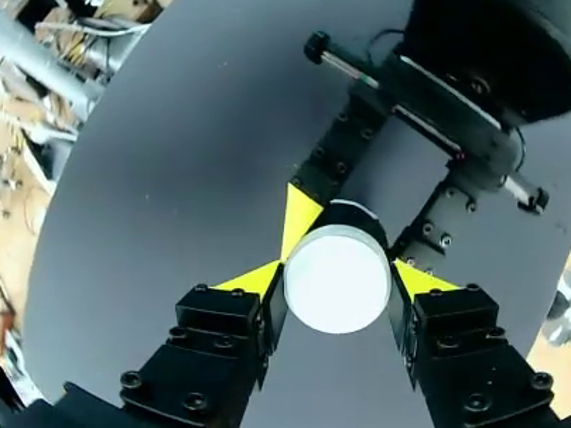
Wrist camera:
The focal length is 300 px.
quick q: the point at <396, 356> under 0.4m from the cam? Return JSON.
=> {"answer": true}
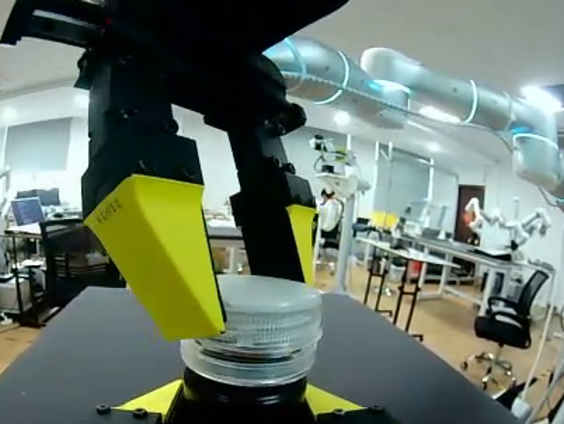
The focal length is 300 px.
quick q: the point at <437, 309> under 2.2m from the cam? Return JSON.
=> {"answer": false}
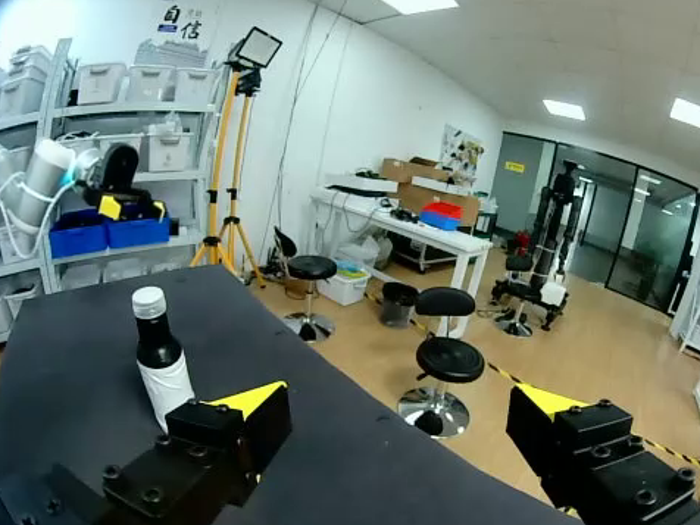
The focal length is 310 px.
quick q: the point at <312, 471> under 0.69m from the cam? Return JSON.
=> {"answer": true}
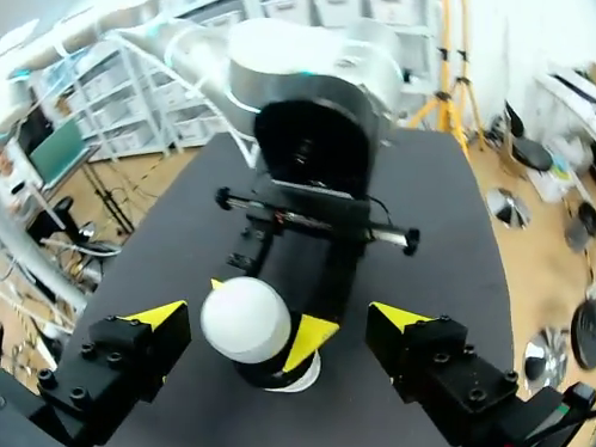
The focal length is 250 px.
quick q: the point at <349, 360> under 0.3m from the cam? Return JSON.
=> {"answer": true}
